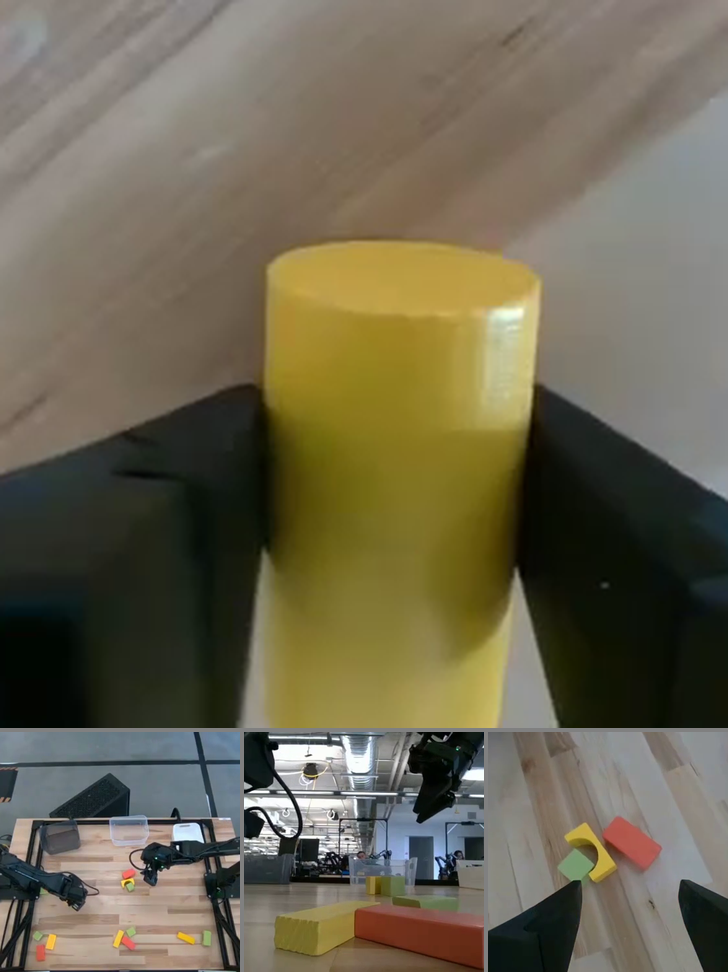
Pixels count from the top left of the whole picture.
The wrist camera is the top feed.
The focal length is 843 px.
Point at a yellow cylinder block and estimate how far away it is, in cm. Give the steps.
Location: (395, 419)
Opposite edges: (272, 491), (519, 491)
Size in pixels = 519 - 272 = 247 px
Actual size ≈ 2.7 cm
Depth = focal length × actual size / size in pixels = 843 × 2.7 / 247 = 9.2 cm
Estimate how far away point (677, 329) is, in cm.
11.0
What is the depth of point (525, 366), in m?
0.088
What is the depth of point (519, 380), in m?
0.088
